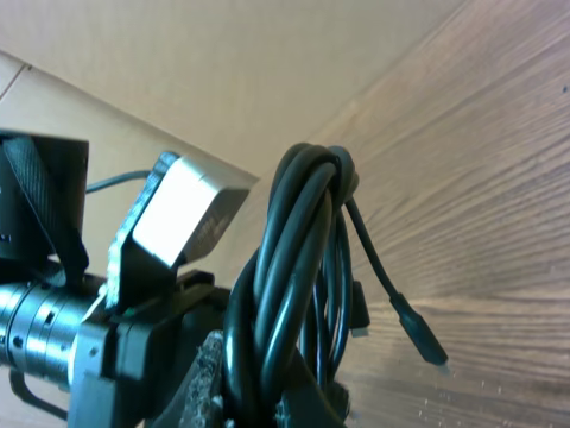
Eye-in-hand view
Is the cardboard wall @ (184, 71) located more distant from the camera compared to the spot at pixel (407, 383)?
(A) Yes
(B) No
(A)
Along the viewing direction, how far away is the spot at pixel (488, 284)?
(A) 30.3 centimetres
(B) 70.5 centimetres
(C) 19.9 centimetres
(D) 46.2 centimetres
(A)
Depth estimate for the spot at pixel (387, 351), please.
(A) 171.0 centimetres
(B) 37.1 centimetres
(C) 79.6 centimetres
(B)
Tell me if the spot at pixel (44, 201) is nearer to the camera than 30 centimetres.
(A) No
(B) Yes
(B)
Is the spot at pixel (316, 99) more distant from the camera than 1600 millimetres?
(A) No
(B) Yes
(A)
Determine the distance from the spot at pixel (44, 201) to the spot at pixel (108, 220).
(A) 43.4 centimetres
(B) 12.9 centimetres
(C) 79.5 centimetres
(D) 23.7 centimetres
(C)
